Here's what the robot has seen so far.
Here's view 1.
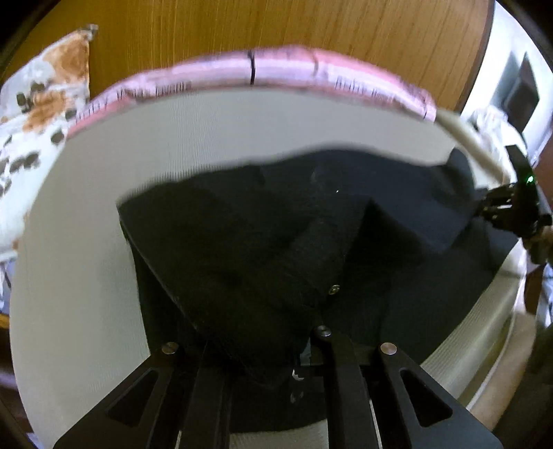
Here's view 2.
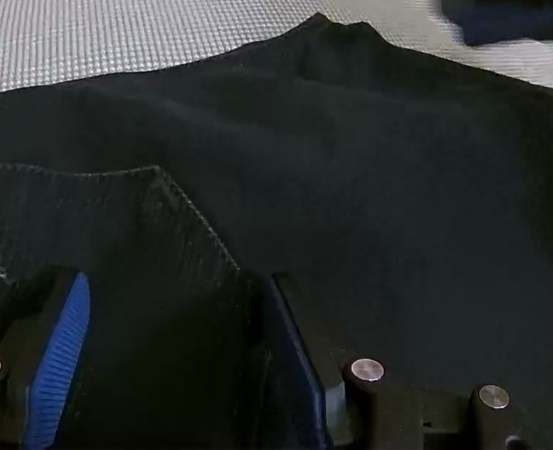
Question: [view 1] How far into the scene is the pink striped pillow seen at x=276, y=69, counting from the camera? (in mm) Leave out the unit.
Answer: 341

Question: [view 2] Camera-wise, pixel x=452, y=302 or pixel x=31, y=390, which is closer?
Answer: pixel x=31, y=390

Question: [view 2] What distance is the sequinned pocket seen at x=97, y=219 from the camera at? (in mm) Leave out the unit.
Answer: 121

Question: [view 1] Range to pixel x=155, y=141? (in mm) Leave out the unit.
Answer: 246

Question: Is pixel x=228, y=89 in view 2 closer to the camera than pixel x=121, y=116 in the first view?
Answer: Yes

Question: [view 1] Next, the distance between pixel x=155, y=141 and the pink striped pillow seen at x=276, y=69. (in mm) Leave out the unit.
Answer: 285

